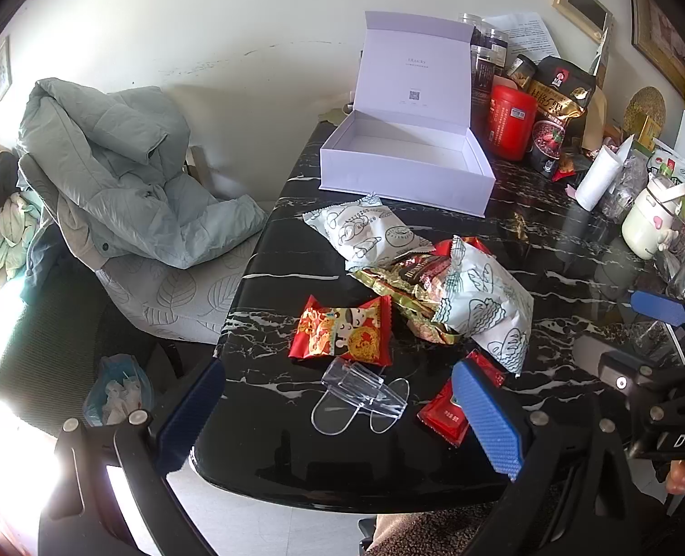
- Distance from camera to the surface at <371, 131> minus distance to the surface at <547, 294>: what is it (cm)? A rough figure will do. Number only.
= 24
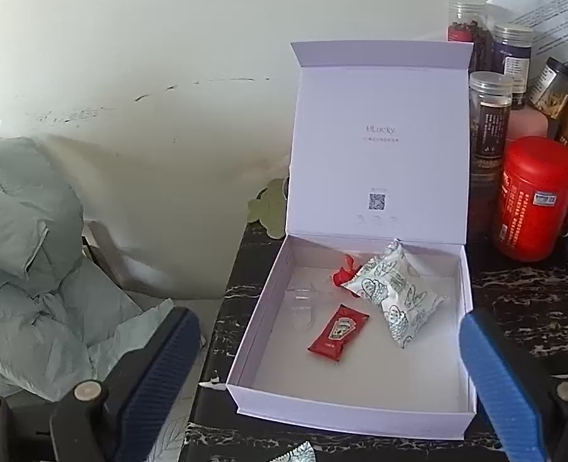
- Distance from camera to the surface at <129, 247> minus distance to the surface at <65, 150>: what is it (cm)? A rough figure will do. Number only.
= 15
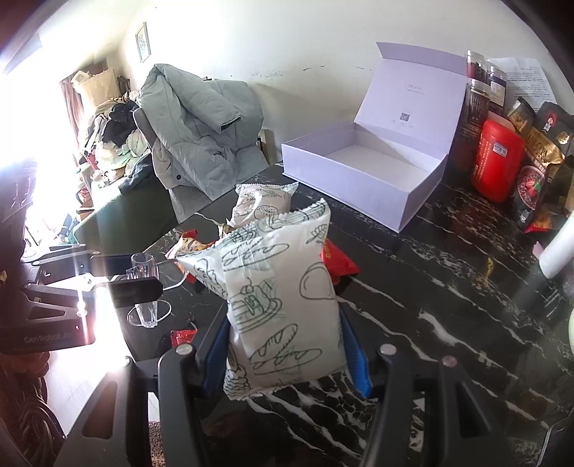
- Distance from camera to the surface at <159, 151> minus distance to the surface at <472, 230>: what is it (cm)? A rough figure will do. Number only.
= 39
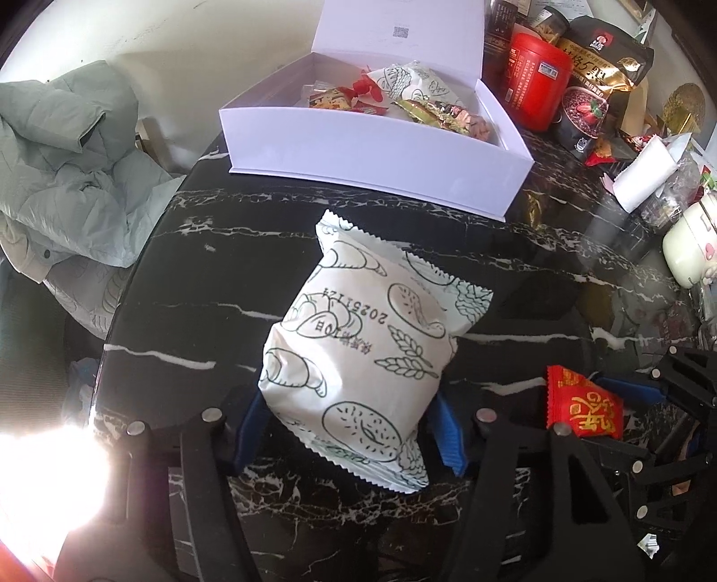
- Distance from camera to the surface at <559, 251> minus distance to the surface at <231, 438>: what is it (cm)? A rough figure will do. Number only.
= 11
